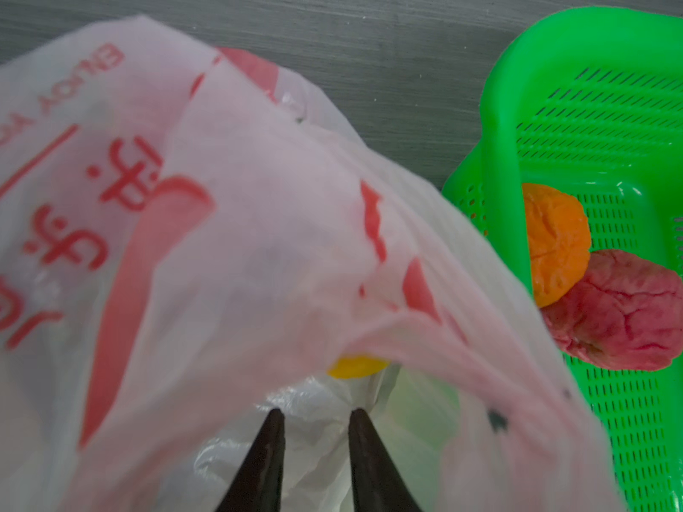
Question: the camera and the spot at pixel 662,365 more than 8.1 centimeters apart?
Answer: yes

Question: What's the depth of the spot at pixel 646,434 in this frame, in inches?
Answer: 9.4

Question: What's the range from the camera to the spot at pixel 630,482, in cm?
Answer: 23.1

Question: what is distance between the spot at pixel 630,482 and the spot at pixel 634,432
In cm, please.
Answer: 3.4

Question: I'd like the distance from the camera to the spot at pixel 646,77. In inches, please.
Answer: 6.6

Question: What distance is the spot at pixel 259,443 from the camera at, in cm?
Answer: 7.4

